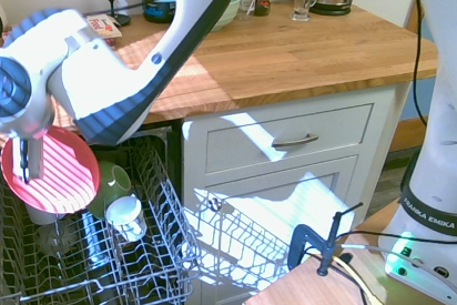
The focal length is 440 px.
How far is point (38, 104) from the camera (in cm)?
49.8
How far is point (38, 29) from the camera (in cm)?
50.1
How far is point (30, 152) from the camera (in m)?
0.636
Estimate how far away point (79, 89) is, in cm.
51.4
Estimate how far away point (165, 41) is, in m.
0.497
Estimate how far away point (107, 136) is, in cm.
53.4
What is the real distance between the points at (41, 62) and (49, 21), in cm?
5.8
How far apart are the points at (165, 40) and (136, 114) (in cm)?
9.3
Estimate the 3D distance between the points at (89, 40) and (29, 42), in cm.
7.0
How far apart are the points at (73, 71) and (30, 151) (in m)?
0.180
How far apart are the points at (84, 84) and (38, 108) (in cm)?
6.0
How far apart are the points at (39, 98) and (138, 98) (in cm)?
11.2
